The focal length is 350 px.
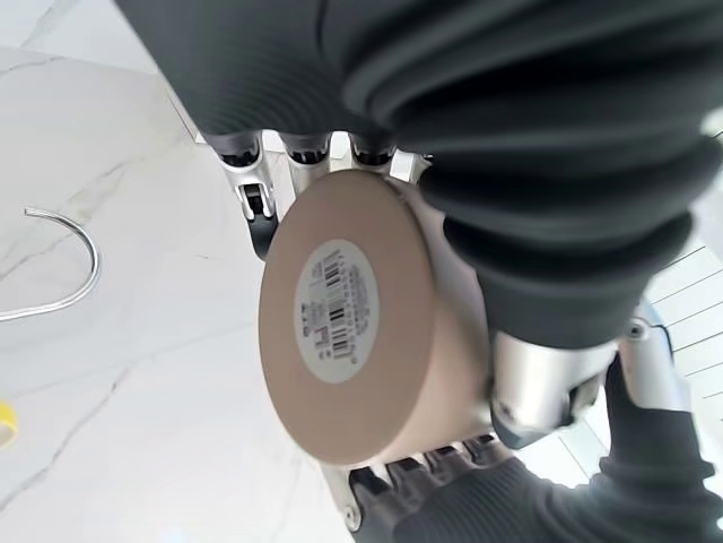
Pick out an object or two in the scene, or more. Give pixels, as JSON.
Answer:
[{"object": "round white sticker", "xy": [336, 309]}]

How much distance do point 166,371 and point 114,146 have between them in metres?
0.408

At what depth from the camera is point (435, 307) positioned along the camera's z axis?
0.086 metres

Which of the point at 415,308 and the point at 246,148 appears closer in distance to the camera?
the point at 415,308

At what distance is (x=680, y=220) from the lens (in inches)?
2.25

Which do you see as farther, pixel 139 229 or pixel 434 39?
pixel 139 229

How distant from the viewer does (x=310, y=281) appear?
0.401 feet

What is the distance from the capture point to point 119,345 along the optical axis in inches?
19.95

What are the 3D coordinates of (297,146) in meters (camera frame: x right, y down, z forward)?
(-0.025, -0.050, 0.122)

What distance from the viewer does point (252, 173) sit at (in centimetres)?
13.7

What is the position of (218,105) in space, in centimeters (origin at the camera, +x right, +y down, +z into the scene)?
(-3.5, -4.3, 8.2)

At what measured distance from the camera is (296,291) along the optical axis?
0.418 ft

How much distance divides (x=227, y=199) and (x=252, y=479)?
524mm

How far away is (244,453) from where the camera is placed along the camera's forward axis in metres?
0.531

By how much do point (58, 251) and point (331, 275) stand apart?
584mm

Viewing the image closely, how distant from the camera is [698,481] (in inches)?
4.10

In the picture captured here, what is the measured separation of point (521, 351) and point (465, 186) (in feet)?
0.122

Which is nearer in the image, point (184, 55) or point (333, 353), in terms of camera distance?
point (184, 55)
